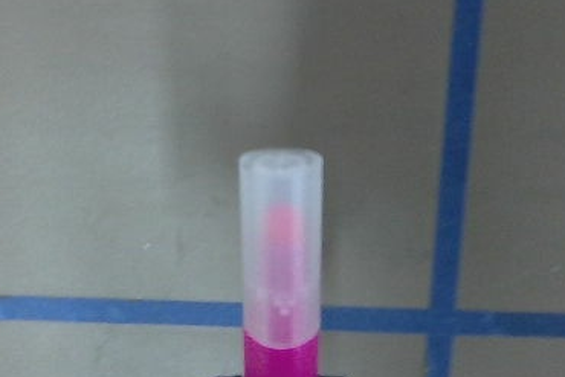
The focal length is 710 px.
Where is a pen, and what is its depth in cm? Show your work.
Pixel: (278, 179)
Endpoints: (245, 340), (316, 340)
Apparent span = 316 − 245 = 71 px
Physical span ≈ 1.5 cm
Distance from the camera = focal length × physical span / apparent span = 710 × 1.5 / 71 = 15.0 cm
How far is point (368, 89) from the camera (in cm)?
25.5
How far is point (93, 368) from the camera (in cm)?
28.1
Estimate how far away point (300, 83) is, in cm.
25.6
